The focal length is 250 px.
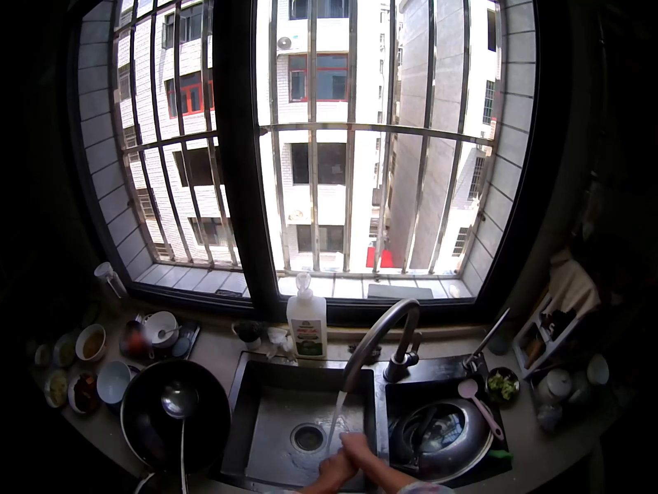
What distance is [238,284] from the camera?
88.0 cm

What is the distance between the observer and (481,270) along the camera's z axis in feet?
2.525

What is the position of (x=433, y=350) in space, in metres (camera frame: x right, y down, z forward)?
(0.317, 0.318, 0.682)

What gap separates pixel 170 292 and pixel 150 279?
197mm

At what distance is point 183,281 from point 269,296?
0.500 meters

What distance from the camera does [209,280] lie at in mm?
905

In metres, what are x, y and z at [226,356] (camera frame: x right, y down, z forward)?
(-0.300, 0.320, 0.649)

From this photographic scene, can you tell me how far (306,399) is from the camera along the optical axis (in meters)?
0.688

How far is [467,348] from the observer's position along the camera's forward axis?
25.77 inches

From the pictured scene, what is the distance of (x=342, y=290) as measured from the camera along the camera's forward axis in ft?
2.839

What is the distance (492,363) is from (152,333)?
1.082 meters

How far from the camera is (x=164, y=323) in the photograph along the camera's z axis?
67.6cm

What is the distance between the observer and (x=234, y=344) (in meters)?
0.689

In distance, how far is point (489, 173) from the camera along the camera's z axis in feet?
2.208

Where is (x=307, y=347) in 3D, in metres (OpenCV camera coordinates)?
(-0.058, 0.262, 0.627)
